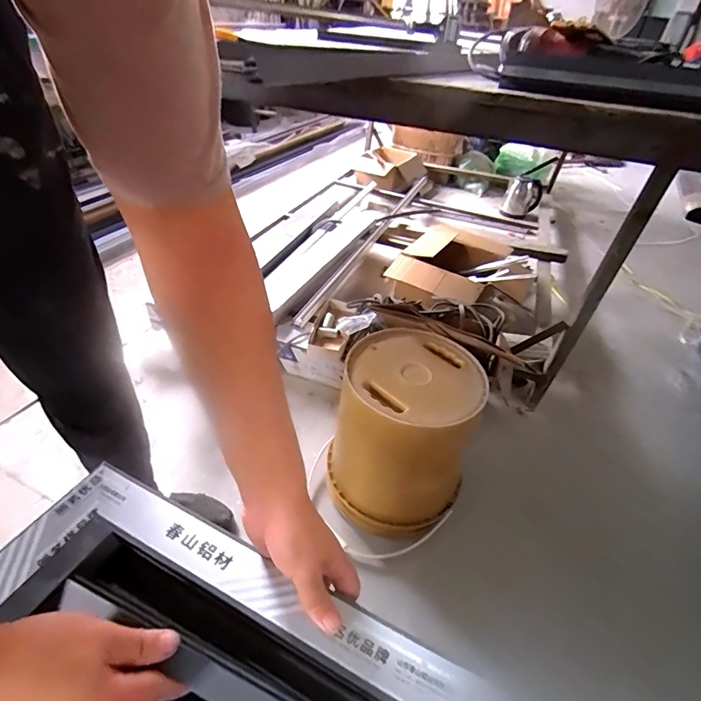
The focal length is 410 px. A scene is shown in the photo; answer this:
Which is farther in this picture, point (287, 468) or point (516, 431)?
point (516, 431)

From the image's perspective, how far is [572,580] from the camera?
1.072 m

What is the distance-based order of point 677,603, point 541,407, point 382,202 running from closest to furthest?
point 677,603
point 541,407
point 382,202

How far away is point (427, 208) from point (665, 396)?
4.547ft

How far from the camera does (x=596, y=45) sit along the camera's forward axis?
0.697 meters

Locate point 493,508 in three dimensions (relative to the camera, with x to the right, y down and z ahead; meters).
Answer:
(0.422, 0.466, 1.219)

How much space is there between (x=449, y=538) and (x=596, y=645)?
0.412m

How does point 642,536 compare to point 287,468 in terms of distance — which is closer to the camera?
point 287,468

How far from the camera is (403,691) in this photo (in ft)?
1.031

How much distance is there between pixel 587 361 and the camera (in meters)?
1.359

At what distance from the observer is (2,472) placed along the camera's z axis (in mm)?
923

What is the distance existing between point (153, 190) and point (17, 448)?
40.99 inches

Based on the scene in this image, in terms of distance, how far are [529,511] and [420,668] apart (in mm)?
980

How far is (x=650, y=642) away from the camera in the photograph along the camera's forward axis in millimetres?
941

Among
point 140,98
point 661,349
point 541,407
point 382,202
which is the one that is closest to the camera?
point 140,98

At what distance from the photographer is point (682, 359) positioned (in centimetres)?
145.5

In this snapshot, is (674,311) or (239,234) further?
(674,311)

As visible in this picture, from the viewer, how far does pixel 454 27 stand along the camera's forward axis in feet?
4.884

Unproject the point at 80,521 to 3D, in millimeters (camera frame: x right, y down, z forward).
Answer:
(-257, 163, 394)

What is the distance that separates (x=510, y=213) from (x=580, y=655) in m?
2.079

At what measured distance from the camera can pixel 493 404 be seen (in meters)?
1.255

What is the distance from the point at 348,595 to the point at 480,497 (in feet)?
3.250

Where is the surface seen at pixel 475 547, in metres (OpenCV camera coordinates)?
(0.365, 0.576, 1.209)
